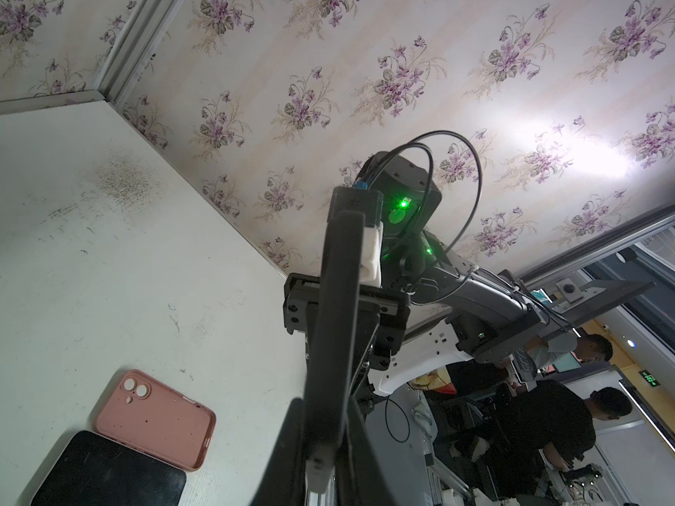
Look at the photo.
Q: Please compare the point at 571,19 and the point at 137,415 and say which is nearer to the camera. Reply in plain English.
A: The point at 137,415 sits closer.
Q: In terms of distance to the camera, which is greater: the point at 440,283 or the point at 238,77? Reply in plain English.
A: It would be the point at 238,77.
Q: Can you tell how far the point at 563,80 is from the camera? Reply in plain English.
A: Looks like 61.5 cm.
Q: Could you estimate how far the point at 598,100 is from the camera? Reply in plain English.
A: It's roughly 63.0 cm from the lens.
